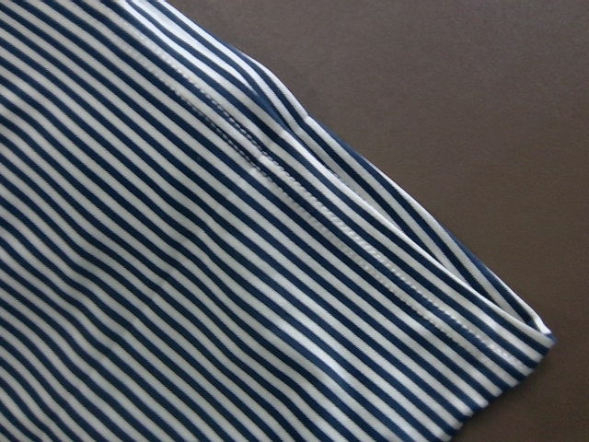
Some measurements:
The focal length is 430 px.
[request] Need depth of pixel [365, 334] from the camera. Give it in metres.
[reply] 0.166 m
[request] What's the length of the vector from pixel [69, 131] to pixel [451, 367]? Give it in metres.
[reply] 0.179 m
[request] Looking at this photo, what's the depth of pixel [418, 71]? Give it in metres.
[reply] 0.172 m
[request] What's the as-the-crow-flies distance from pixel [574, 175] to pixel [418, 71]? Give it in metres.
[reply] 0.074 m
